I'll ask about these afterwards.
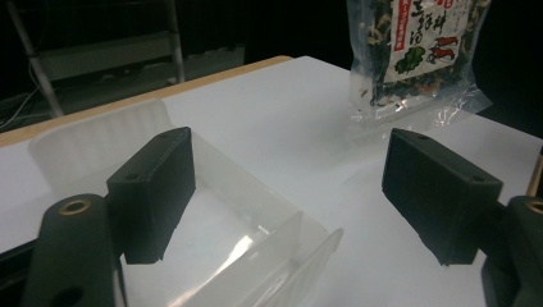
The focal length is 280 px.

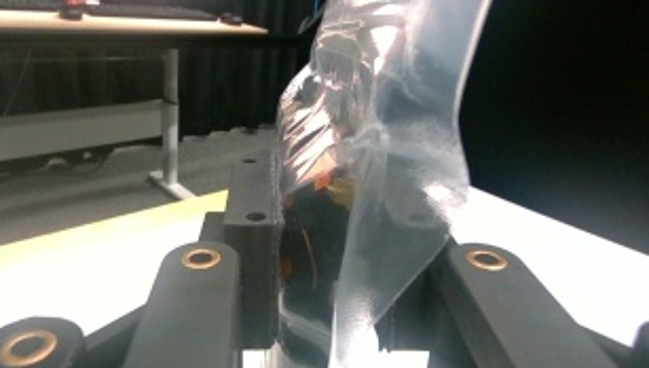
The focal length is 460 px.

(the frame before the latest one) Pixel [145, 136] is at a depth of 0.291 m.
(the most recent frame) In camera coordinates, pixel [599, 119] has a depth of 1.083 m.
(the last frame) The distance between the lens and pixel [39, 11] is 1.200 m.
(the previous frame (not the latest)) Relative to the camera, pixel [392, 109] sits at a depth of 0.321 m.
